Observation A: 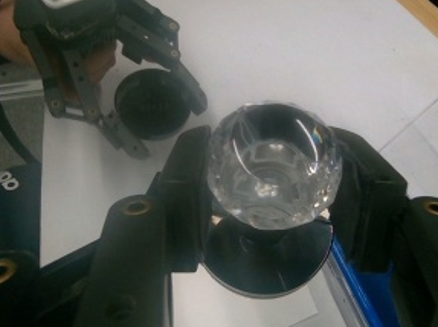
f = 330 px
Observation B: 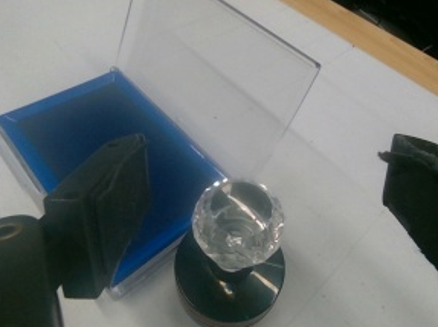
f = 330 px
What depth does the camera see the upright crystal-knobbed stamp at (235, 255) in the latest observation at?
0.116 metres from the camera.
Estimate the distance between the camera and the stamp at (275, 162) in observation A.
Maybe 0.088 metres.
